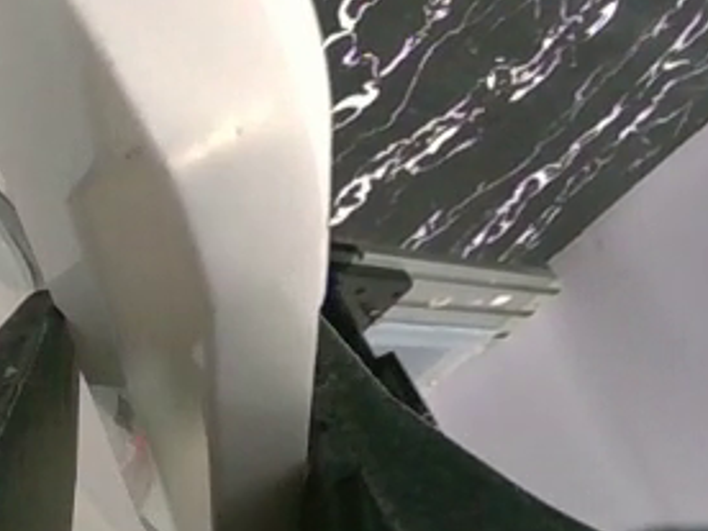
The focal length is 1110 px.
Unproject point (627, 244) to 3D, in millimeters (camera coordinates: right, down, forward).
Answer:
(201, -18, 869)

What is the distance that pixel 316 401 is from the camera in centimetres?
10.2

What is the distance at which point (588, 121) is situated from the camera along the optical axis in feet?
2.350

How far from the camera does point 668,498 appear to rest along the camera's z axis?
85.0 cm

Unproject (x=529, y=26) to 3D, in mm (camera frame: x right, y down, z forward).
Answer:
(90, -126, 589)

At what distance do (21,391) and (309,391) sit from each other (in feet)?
0.086

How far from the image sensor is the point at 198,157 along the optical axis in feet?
0.267

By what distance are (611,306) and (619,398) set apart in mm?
68

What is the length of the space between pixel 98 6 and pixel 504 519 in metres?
0.049

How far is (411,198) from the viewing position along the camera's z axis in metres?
0.683

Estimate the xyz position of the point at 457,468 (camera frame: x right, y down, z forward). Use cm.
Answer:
(0.7, 1.5, 8.7)

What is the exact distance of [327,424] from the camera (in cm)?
9.8

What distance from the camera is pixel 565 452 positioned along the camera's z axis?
2.948 feet

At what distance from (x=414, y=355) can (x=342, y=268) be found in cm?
20.4

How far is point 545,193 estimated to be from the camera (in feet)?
2.537

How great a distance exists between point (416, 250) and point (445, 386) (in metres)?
0.250

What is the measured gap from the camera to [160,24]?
0.249 ft
